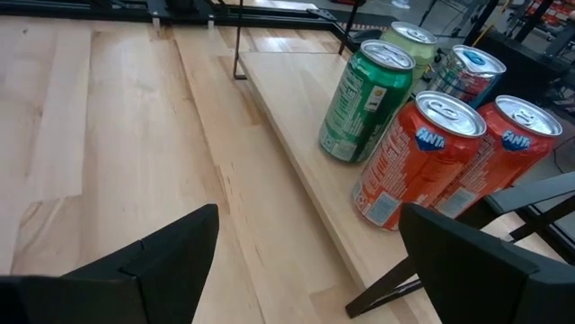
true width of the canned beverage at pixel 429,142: 6.4 cm
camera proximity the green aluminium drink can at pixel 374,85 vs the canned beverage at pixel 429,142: the canned beverage
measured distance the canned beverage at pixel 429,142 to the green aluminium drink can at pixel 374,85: 8.1 cm
